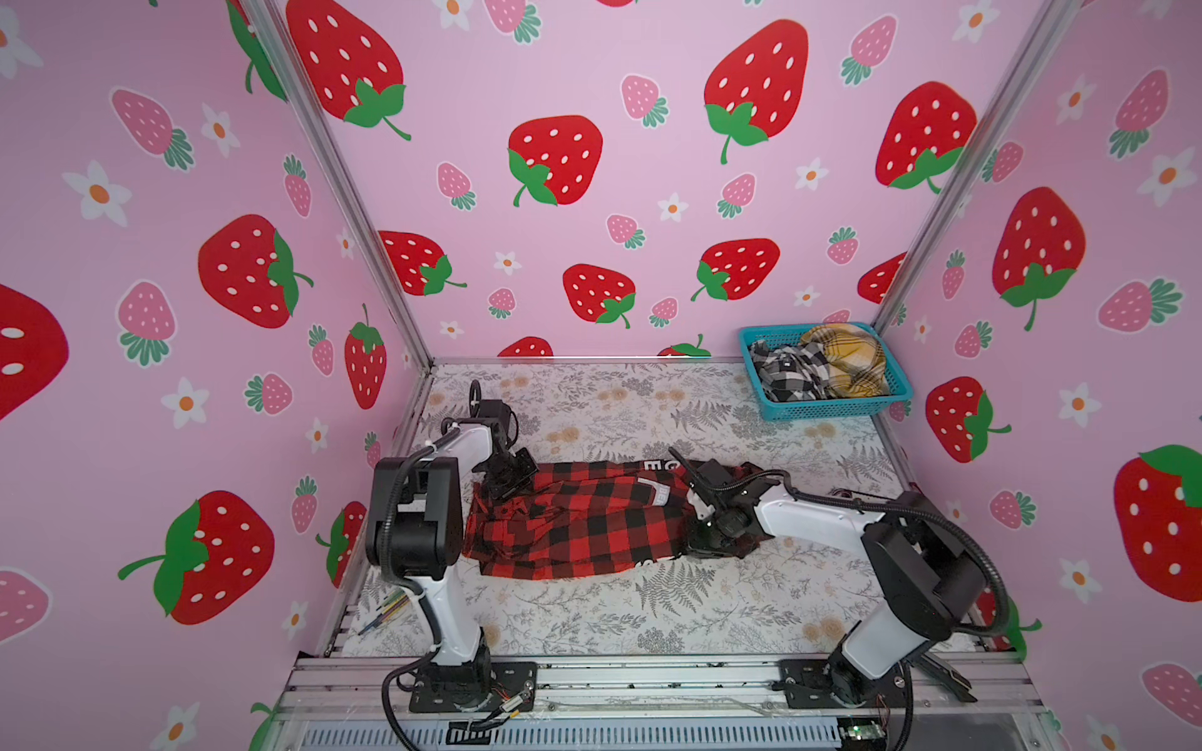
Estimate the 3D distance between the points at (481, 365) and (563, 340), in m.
0.230
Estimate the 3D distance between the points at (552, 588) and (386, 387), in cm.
61.2
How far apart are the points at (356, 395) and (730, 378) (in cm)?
87.7
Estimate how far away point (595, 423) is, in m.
1.104
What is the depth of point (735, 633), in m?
0.810
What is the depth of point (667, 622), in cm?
82.0
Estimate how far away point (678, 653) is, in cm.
79.1
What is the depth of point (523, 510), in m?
0.926
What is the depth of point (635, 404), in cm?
114.2
